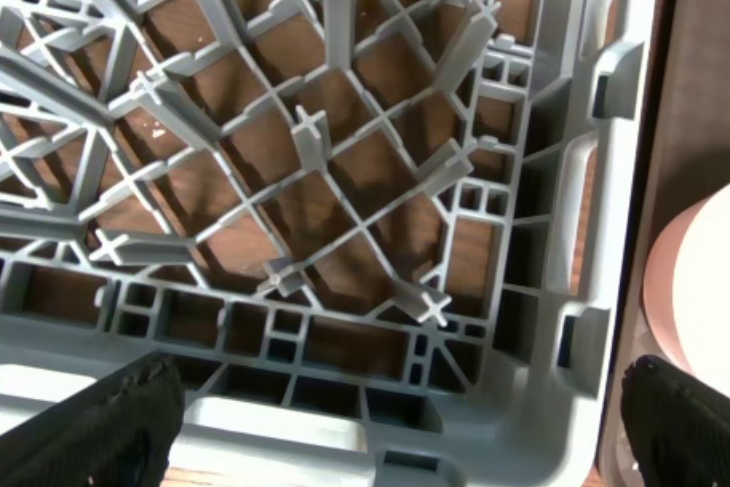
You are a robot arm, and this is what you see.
Operator: How far does the hand need to go straight ahead to be even with the grey dish rack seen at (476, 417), in metres? Digits only.
Robot: 0.085
Operator: Sideways distance, fingertips to the grey dish rack, in metres? Digits only. Count right as positive.
Robot: +0.034
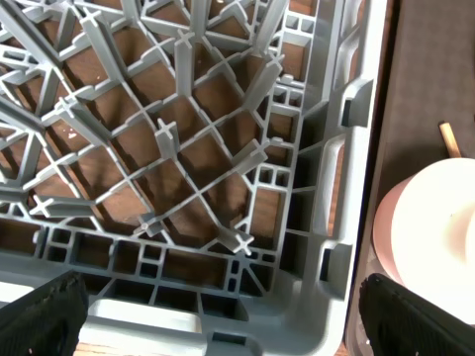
Operator: How far does the hand need to go straight ahead to be even with the grey dish rack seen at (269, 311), in metres? Digits only.
Robot: 0.087
Operator: Sideways distance, fingertips to the grey dish rack, in metres? Digits only. Count right as positive.
Robot: +0.035
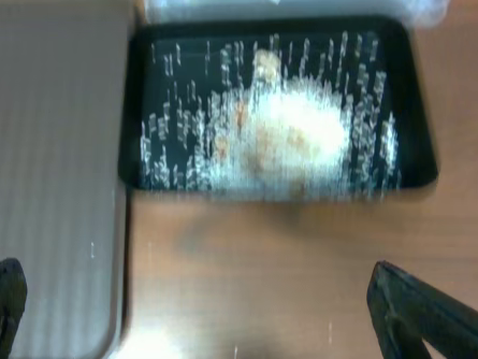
Operator: How far does the hand need to go straight ahead to be even with the black tray seen at (371, 38), in metres? Digits only.
Robot: 0.315
Operator: Sideways distance, fingertips to the black tray seen at (371, 38), in metres? Digits only. Use signs: + is right.
Robot: +0.186
